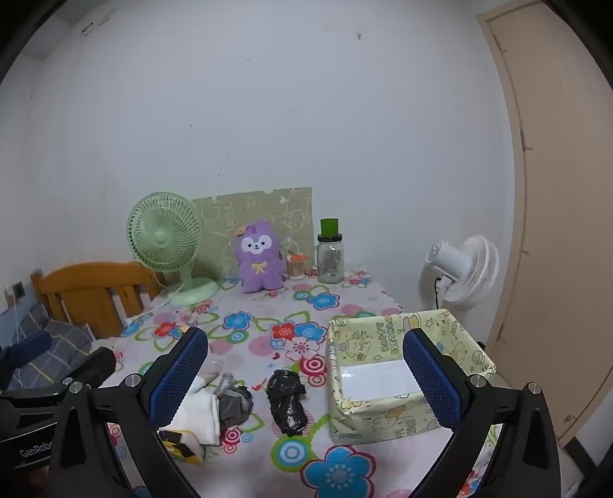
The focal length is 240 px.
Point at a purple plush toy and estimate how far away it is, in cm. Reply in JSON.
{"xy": [263, 267], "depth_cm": 66.9}
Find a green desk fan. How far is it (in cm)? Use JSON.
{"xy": [164, 225], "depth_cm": 50.7}
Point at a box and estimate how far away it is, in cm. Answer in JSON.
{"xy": [367, 365], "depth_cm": 34.6}
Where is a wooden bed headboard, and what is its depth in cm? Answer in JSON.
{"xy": [124, 279], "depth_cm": 70.5}
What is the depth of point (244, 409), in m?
0.269
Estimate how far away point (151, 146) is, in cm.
62.0
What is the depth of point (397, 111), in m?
0.686
